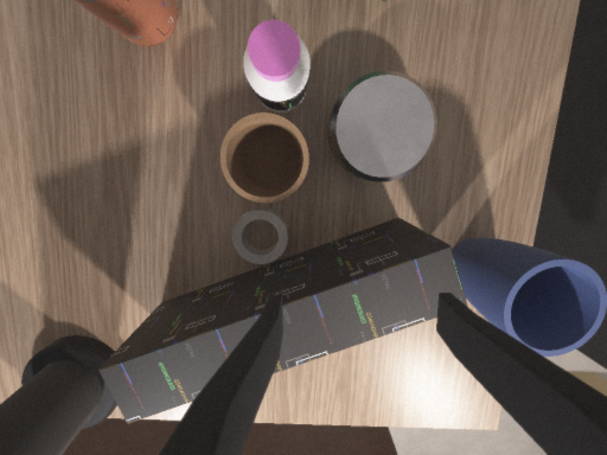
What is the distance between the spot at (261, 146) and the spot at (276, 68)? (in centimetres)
10.5cm
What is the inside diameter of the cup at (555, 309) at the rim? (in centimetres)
5.9cm
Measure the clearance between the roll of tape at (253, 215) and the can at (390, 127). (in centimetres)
6.9cm
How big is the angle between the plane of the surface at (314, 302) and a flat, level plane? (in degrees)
1 degree
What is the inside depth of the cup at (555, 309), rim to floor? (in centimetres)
10.4cm
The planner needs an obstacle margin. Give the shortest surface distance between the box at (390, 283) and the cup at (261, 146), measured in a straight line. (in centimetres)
5.8cm
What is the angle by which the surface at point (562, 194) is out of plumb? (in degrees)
0 degrees
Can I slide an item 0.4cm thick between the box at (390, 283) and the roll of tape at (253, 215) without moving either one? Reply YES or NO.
YES
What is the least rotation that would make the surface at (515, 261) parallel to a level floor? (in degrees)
89 degrees
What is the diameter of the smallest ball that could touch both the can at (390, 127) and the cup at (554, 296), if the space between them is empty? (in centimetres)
8.2cm
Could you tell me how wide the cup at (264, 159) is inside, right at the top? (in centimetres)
5.5cm
